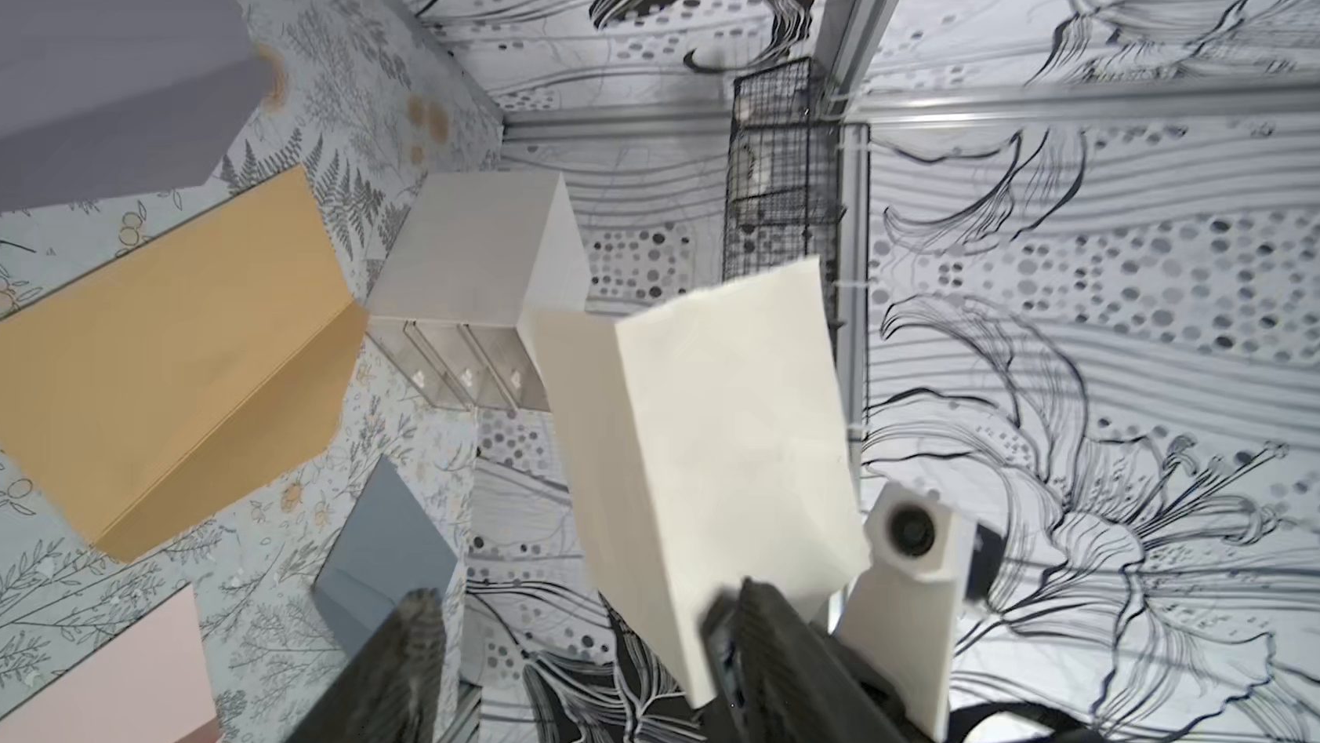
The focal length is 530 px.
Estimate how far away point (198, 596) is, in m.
0.326
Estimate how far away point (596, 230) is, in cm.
73.6
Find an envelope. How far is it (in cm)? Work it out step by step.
Location: (162, 385)
Opposite edges: (111, 262), (237, 500)
Size in the image = √((237 − 111)² + (500 − 262)²) = 269 px
Actual size ≈ 14.2 cm
Distance = focal length × actual size / size in the image = 530 × 14.2 / 269 = 28.0 cm
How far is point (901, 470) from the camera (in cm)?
60.5
